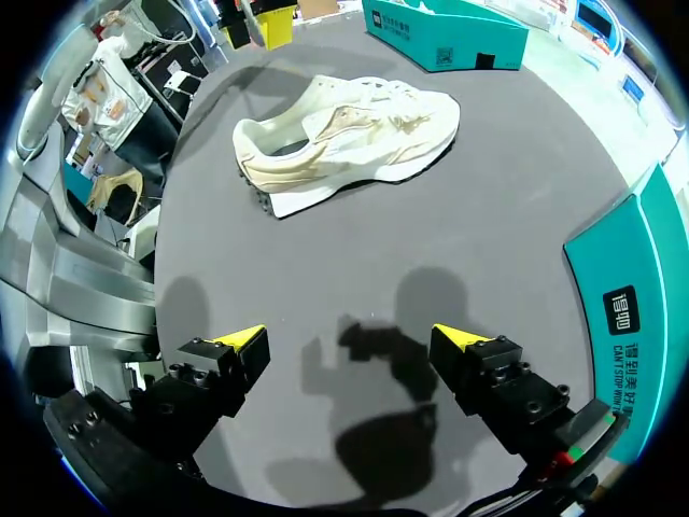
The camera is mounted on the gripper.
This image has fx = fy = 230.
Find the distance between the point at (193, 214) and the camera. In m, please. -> 0.321 m
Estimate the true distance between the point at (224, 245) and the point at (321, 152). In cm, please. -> 19.1 cm
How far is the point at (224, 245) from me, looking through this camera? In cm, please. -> 28.6 cm
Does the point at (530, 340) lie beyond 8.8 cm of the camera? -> yep
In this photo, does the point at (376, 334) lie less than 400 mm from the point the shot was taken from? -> yep
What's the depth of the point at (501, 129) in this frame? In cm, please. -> 27.0 cm
